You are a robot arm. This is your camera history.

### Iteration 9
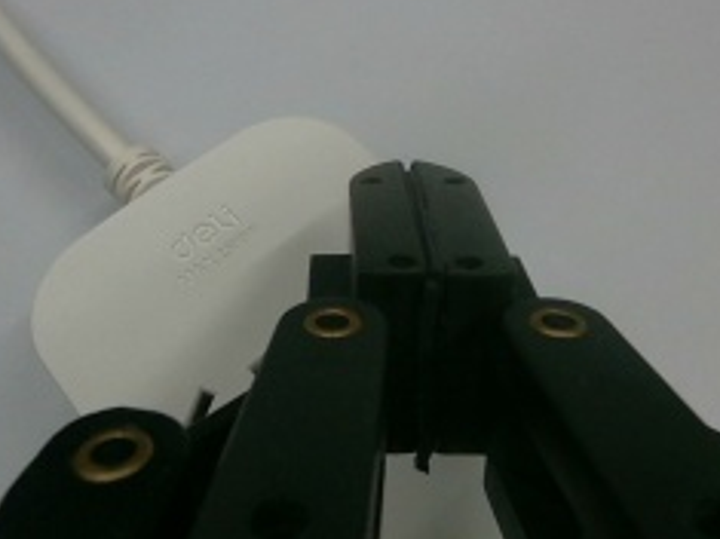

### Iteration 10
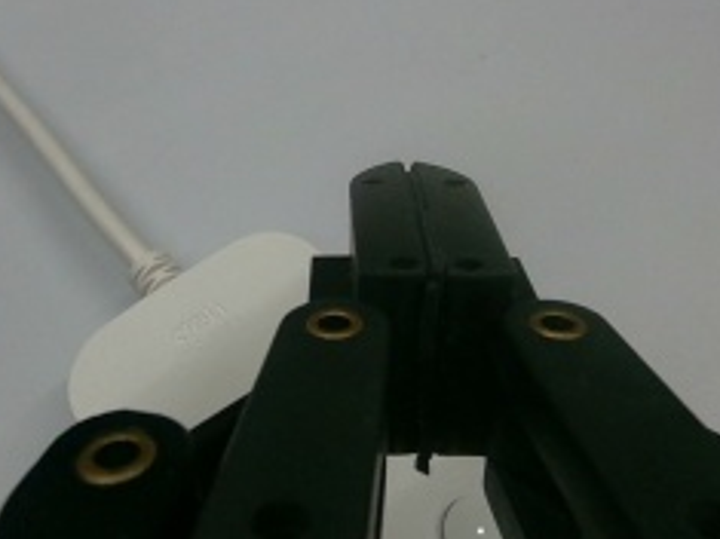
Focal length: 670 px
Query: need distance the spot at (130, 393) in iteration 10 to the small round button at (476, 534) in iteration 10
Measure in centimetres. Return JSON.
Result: {"value_cm": 8.0}
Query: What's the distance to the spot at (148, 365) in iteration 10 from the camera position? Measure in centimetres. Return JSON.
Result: {"value_cm": 15.2}
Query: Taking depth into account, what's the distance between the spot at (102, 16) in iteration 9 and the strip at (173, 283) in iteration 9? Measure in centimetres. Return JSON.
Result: {"value_cm": 11.0}
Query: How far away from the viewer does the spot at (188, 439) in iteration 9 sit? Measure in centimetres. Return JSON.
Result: {"value_cm": 6.5}
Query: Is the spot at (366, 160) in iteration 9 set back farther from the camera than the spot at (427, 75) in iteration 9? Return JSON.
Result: {"value": false}
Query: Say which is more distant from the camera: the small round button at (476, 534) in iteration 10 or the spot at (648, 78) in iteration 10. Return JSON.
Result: {"value": "spot at (648, 78) in iteration 10"}
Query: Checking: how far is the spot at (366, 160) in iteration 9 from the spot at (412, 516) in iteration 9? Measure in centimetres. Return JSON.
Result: {"value_cm": 6.6}
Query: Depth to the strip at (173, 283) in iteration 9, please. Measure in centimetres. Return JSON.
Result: {"value_cm": 11.4}
